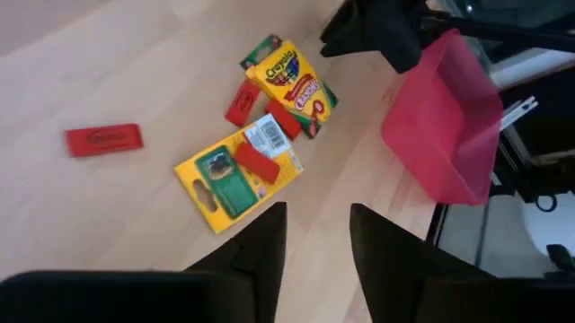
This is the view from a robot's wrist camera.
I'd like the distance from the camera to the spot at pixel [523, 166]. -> 26.5 inches
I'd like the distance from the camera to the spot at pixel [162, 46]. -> 10.5 inches
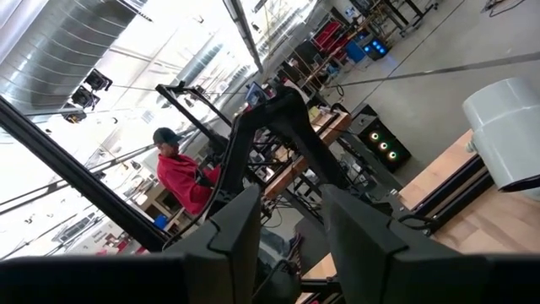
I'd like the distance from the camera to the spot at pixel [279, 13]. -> 195.4 inches
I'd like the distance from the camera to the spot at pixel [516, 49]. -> 93.2 inches
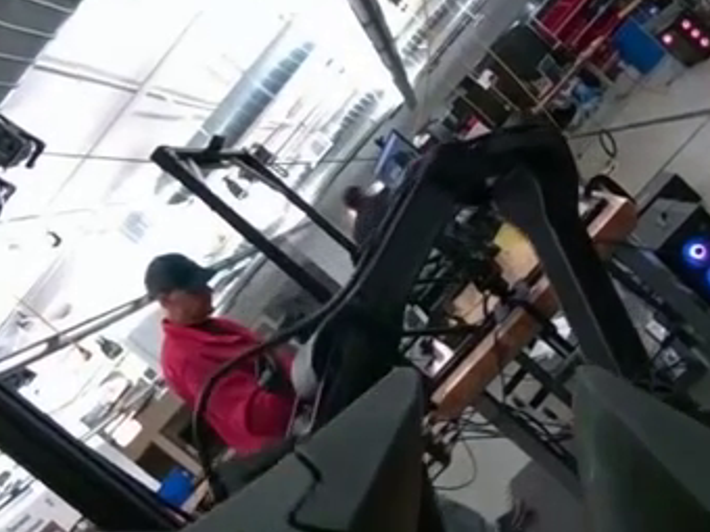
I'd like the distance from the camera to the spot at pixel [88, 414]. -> 181.7 inches
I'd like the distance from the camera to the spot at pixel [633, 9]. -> 201.7 inches
